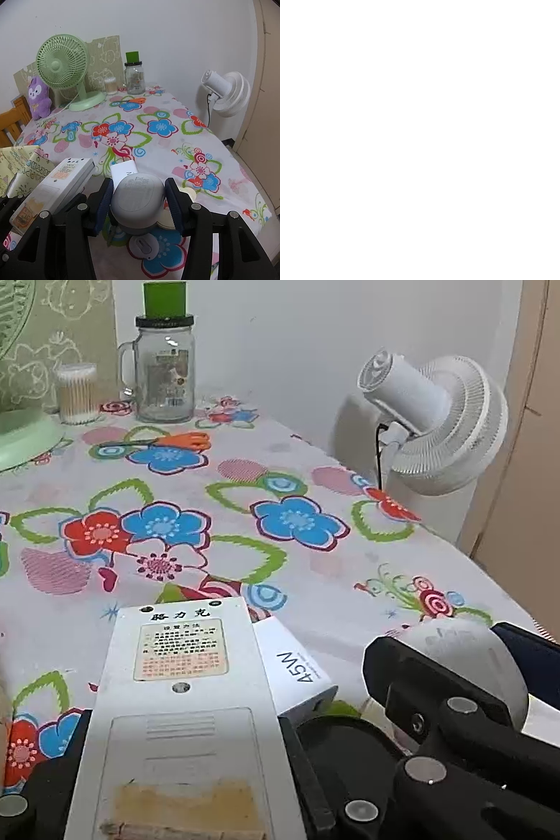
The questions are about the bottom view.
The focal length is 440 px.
What is the depth separation between the white remote @ [185, 755] and the point at [88, 489], the farther of the two? About 302 millimetres.
Estimate depth: the point at [174, 634]. About 124 millimetres.
Work out which of the point at [187, 663] and the point at [174, 806] is closer to the camera. The point at [174, 806].
Straight-line distance, the white remote @ [185, 755] to the point at [174, 806]? About 13 millimetres.
From this vantage point, how far off is the point at [241, 449]? About 486 millimetres.
i need the depth for the point at [184, 762] About 79 millimetres.
Compute the depth of the point at [42, 603] in camera coordinates. About 258 millimetres.
